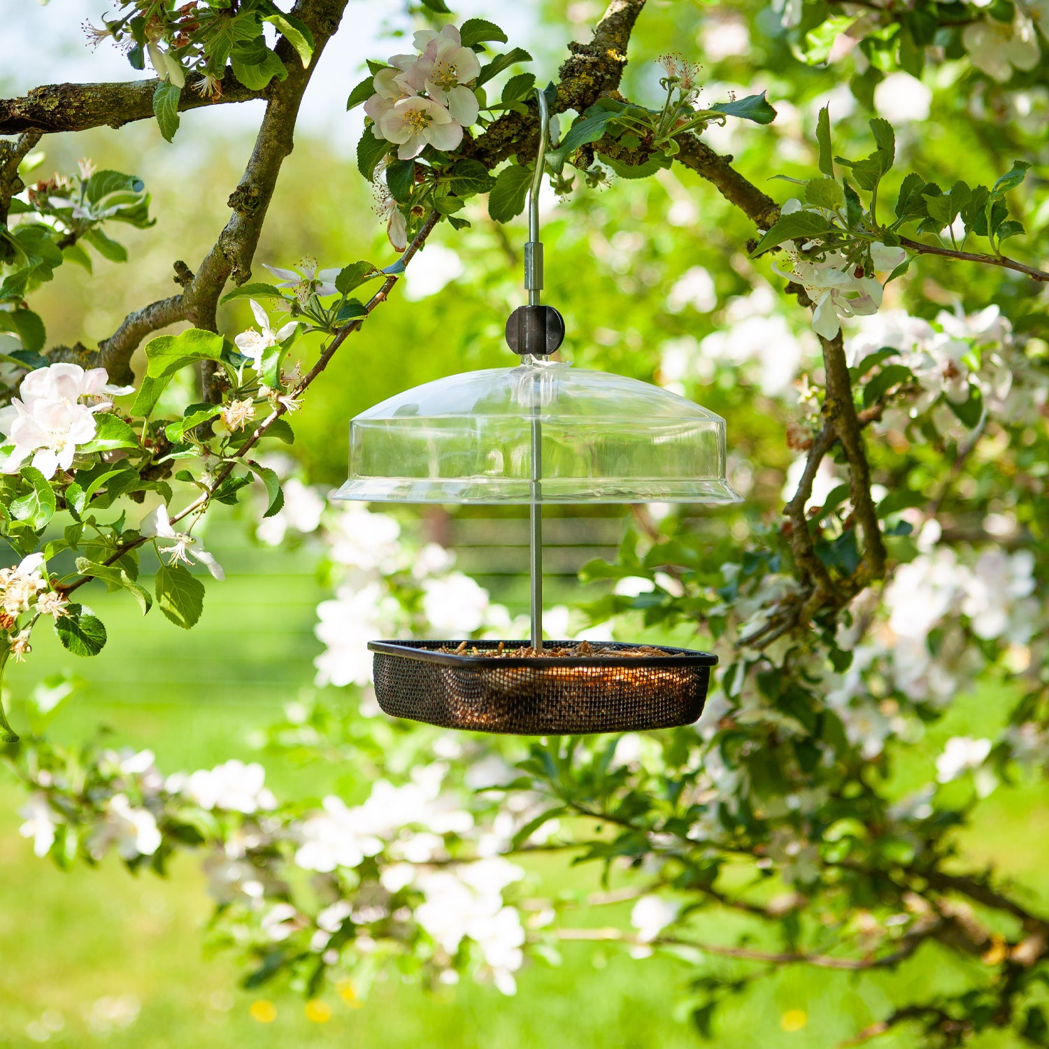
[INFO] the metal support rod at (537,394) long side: 0.331 metres
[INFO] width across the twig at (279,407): 0.005 metres
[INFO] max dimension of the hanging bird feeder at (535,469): 0.363 metres
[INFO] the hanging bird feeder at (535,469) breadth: 0.226 metres
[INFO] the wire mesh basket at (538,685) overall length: 0.181 metres
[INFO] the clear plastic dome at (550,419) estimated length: 0.211 metres
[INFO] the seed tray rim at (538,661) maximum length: 0.191 metres
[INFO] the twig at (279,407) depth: 0.966 metres
